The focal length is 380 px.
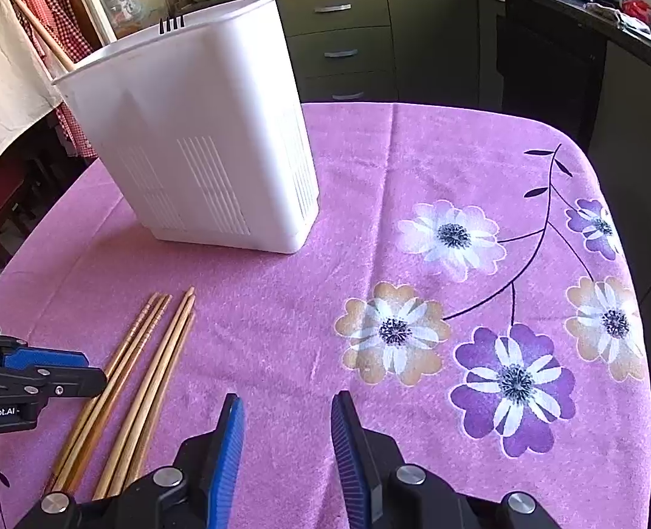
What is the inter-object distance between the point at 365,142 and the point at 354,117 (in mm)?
57

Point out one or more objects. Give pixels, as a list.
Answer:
- fork (172, 25)

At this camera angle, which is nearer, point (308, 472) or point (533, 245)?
point (308, 472)

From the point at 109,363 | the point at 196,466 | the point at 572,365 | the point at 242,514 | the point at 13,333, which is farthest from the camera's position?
the point at 13,333

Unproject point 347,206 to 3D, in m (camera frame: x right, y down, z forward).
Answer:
(0.016, -0.043, 0.274)

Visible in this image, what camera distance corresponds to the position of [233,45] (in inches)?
5.54

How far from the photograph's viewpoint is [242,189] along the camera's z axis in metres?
0.208

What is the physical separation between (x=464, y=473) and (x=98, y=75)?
0.897 feet

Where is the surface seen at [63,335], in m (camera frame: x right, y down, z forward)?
(-0.201, 0.049, 0.234)

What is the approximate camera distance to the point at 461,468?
14.5 centimetres

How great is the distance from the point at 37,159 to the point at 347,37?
5.397 ft

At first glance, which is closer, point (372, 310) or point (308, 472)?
point (308, 472)

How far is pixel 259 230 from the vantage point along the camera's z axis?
0.772 feet

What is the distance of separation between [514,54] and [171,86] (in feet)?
4.407

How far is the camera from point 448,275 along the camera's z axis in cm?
21.9

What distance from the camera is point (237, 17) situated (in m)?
0.133

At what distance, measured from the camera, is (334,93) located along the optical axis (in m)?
1.640

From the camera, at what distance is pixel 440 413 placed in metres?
0.165
